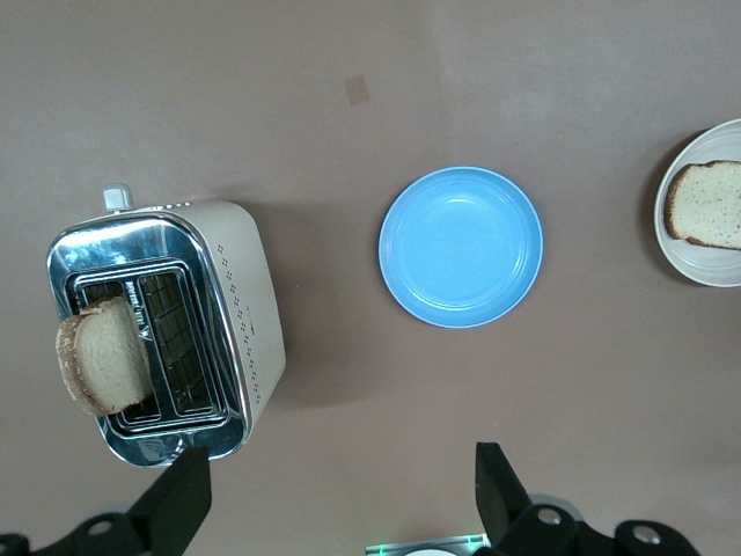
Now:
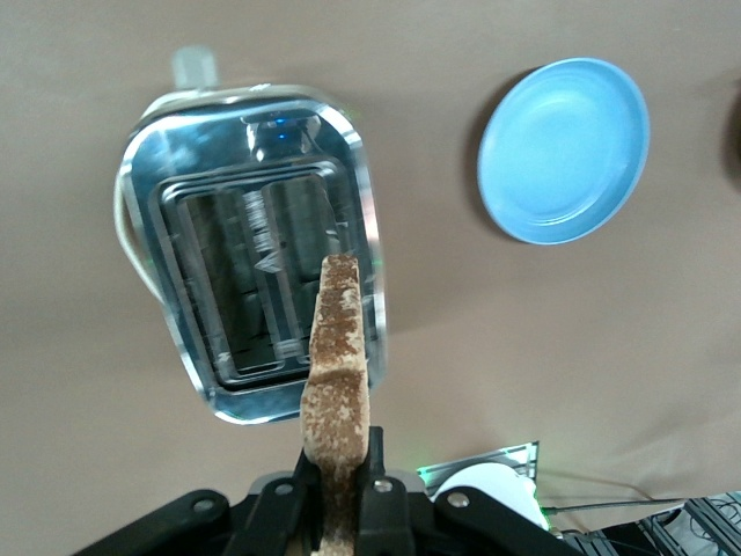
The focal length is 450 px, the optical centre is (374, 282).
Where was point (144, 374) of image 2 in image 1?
hidden
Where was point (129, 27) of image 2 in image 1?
[113, 167]
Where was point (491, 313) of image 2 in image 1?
[420, 392]
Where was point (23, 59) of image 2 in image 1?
[47, 193]
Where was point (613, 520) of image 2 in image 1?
out of view
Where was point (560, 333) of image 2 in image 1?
[498, 416]
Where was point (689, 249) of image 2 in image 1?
[627, 335]
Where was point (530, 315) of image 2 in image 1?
[461, 396]
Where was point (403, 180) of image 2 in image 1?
[321, 270]
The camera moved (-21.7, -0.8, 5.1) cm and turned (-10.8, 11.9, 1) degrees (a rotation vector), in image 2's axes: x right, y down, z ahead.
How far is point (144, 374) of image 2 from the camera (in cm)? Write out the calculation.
In image 1: hidden, so can't triangulate
Depth: about 52.4 cm
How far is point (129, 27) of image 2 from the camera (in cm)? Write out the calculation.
In image 1: (113, 167)
Lens distortion: small
Without the rotation = (113, 167) rotated by (10.8, -11.9, -1) degrees = (-64, 48)
Shift in x = -64 - 129 = -193 px
Pixels from centre = -64 - 374 = -438 px
Depth = (focal length * move right - pixels from centre * move ahead) / shift = (450 * (-21.7) - (-438) * 5.1) / (-193) = (-9765 - (-2233.8)) / (-193) = -7531.2 / (-193) = 39.0 cm
